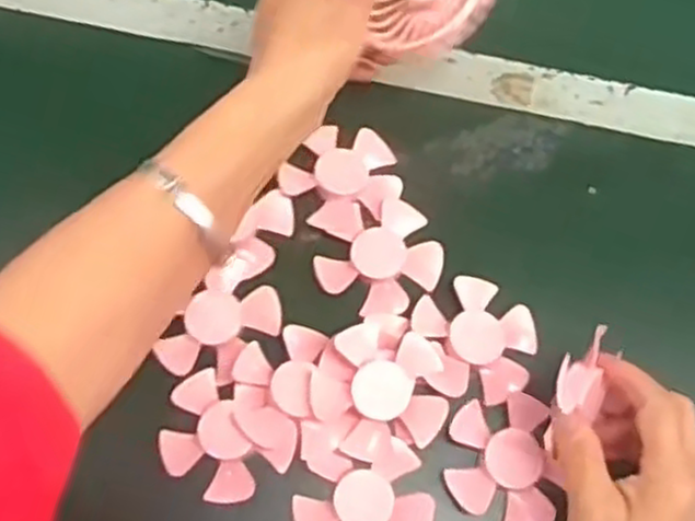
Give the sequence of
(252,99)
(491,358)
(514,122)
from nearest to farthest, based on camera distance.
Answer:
(252,99) → (491,358) → (514,122)

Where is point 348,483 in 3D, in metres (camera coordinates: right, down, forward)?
(0.000, 0.118, 0.436)

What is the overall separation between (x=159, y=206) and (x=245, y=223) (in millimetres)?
120

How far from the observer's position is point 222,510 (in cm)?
43.3

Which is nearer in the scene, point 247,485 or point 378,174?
point 247,485

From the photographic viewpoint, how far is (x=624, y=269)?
0.497 metres

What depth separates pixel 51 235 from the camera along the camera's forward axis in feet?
1.183

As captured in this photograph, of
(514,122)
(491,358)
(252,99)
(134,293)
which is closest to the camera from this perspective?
(134,293)

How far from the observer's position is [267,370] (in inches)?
17.77

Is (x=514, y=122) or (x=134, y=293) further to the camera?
(x=514, y=122)

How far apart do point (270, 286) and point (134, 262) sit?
12.3 cm

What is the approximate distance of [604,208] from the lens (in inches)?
19.92

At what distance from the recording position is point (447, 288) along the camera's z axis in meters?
0.475

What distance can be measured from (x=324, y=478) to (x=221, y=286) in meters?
0.123

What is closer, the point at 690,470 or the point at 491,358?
the point at 690,470

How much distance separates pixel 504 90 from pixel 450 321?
0.162 meters

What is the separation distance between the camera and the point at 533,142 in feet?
1.687

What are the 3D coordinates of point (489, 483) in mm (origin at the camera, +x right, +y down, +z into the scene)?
(76, 118, 438)

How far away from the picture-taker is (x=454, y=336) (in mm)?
461

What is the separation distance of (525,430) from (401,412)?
0.068m

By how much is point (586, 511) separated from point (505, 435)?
67mm

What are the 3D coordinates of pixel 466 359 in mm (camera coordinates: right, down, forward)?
(66, 55, 458)

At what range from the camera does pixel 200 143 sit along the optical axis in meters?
0.393
